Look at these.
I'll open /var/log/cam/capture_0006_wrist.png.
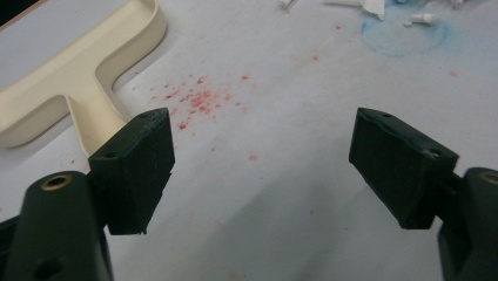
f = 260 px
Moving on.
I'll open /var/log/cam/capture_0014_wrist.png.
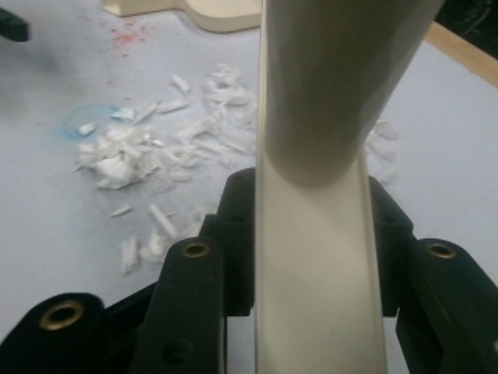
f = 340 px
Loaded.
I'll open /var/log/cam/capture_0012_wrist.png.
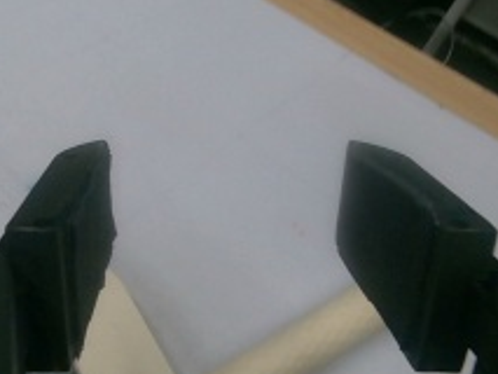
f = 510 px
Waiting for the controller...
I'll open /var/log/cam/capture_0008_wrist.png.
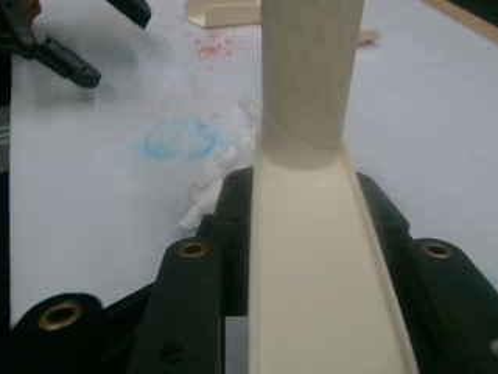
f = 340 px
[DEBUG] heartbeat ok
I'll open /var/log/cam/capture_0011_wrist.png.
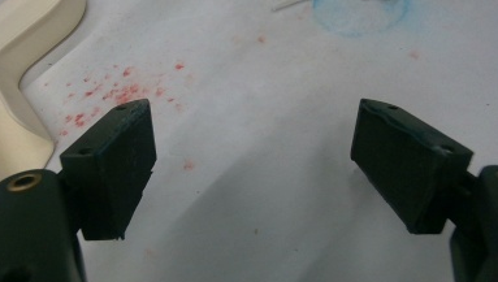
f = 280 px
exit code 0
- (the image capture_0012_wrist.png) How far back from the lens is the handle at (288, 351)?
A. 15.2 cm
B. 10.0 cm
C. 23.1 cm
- C.
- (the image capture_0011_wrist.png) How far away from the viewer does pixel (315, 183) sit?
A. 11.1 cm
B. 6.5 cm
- A.
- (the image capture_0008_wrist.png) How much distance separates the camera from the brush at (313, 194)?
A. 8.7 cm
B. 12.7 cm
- A.
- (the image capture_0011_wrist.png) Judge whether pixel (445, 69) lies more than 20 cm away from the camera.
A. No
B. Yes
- A.
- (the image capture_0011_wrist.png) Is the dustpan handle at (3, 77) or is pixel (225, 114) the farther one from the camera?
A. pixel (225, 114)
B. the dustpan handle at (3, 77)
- B.
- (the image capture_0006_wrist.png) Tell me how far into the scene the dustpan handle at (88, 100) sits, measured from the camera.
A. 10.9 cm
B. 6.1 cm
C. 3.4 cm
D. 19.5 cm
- D.
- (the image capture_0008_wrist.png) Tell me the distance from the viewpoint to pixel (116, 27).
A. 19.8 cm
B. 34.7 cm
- B.
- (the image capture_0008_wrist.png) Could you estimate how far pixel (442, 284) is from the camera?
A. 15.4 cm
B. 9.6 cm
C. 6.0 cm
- C.
